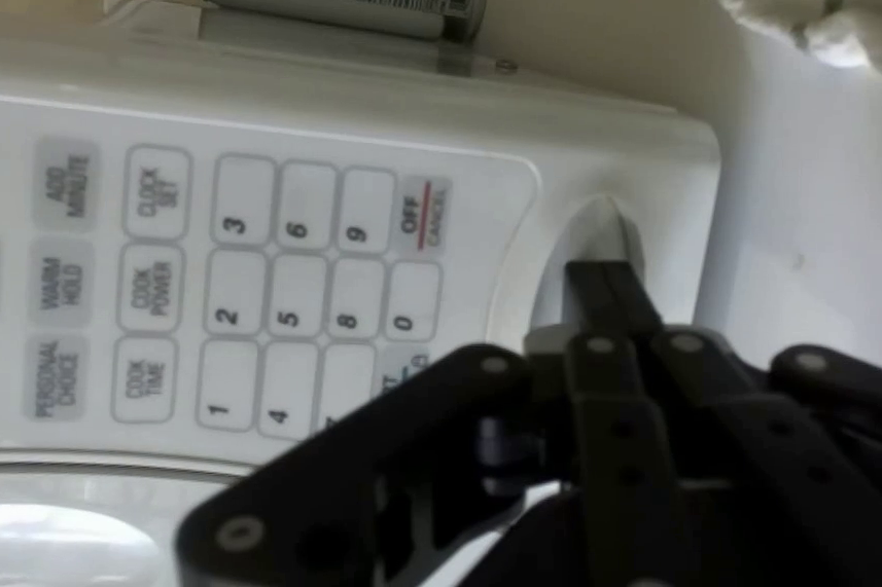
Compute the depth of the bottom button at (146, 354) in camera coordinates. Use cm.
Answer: approximately 15.2 centimeters
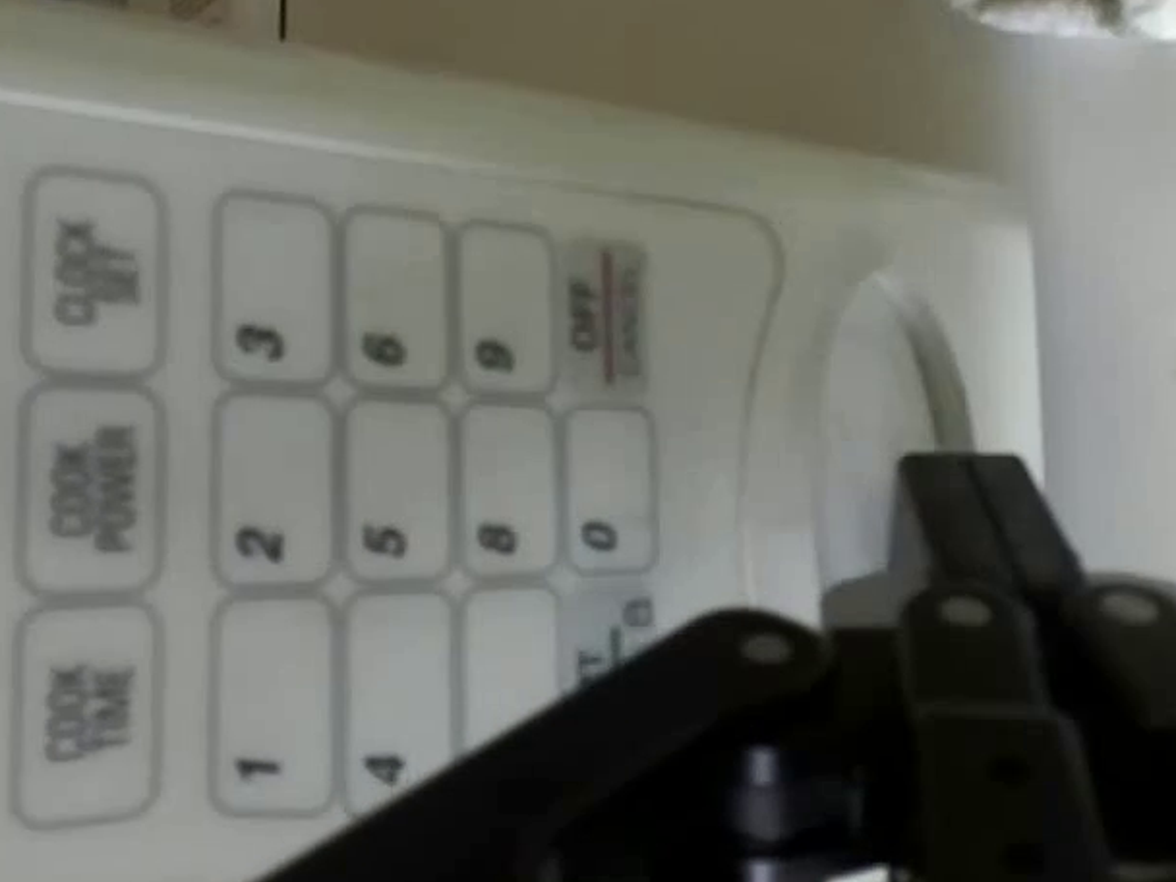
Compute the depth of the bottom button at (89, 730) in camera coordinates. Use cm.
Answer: approximately 12.2 centimeters
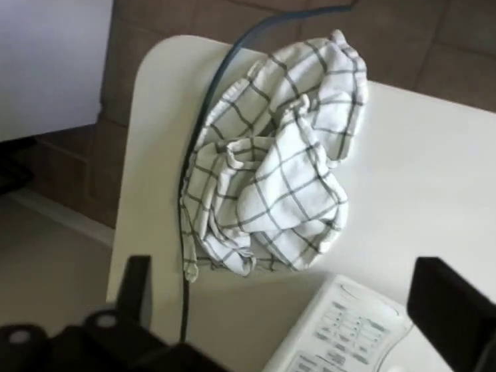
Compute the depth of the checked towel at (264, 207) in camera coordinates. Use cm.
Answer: approximately 55.9 centimeters
